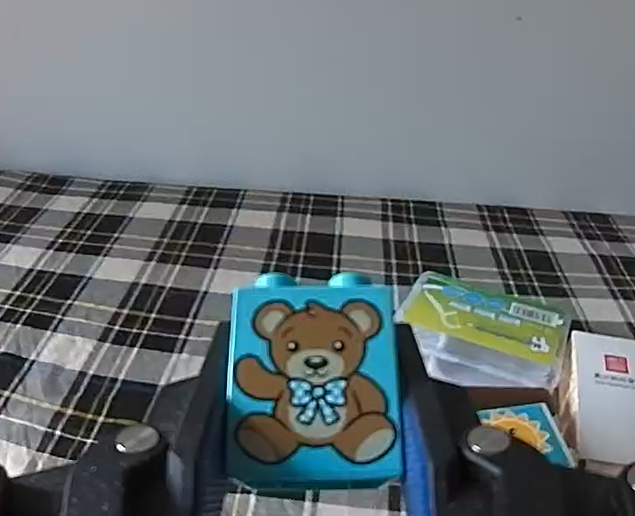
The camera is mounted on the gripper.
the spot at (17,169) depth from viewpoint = 0.389 metres
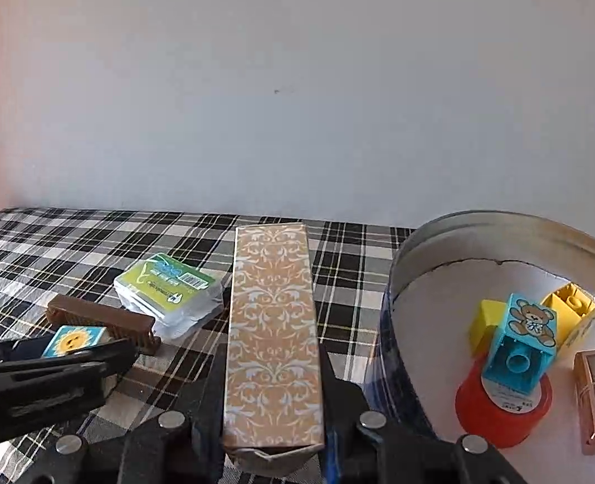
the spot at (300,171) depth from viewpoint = 0.354 metres
